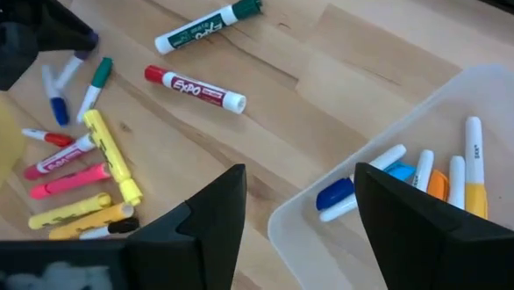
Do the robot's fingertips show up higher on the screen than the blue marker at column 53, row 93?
no
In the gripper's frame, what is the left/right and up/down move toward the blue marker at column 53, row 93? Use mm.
left by 302 / down by 28
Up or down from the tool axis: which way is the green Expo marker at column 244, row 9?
up
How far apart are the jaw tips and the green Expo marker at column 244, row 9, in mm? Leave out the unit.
216
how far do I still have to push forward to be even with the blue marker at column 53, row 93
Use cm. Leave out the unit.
26.3
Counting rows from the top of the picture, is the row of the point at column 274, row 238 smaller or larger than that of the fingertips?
larger
